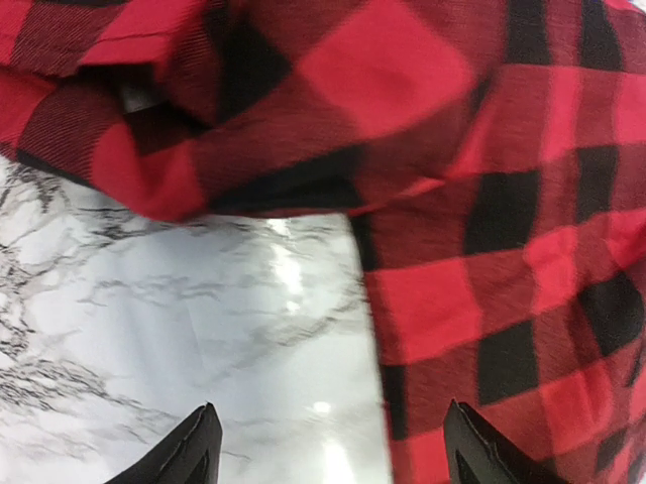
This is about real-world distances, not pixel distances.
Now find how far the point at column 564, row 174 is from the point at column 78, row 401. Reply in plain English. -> Looks like 22.9 cm.
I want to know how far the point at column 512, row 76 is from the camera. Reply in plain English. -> Somewhere near 9.0 cm.
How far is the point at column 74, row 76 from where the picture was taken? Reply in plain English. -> 6.8 cm.
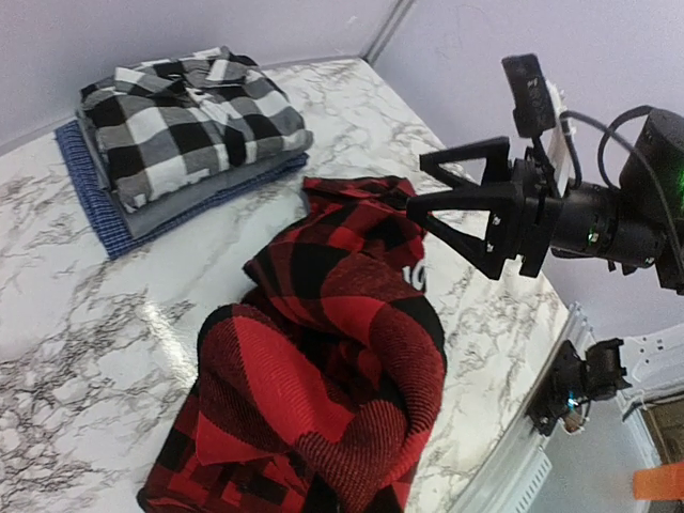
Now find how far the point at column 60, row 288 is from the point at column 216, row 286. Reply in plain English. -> Looks like 18.0 cm.
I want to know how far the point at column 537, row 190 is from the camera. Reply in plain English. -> Somewhere near 20.9 cm.
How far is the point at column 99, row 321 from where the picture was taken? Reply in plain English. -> 30.8 cm.
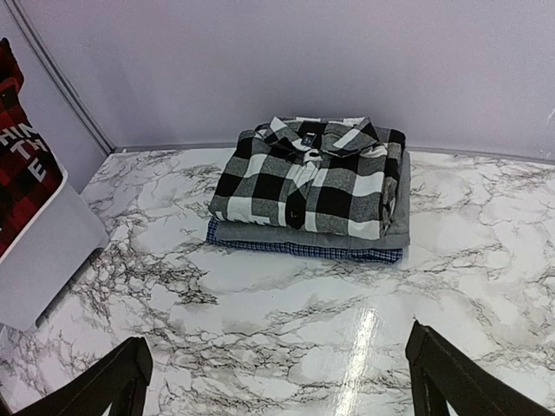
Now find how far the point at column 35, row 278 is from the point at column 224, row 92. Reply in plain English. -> Looks like 50.3 cm.
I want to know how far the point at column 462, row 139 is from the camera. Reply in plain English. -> Somewhere near 44.0 cm.
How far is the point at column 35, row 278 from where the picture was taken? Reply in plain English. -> 41.9 cm.
